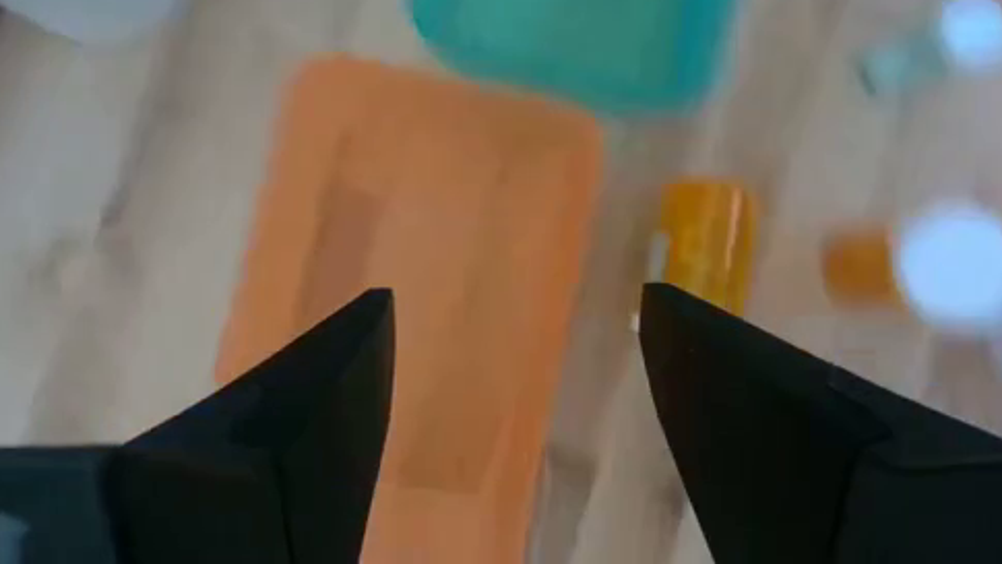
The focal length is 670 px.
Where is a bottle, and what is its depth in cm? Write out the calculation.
Location: (930, 265)
Opposite edges: (923, 213), (923, 319)
Size in pixels = 319 - 213 = 106 px
True size ≈ 4.0 cm
Distance = focal length · true size / size in pixels = 670 · 4.0 / 106 = 25.3 cm
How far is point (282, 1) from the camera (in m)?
0.336
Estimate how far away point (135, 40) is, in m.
0.337
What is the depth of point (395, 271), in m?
0.322
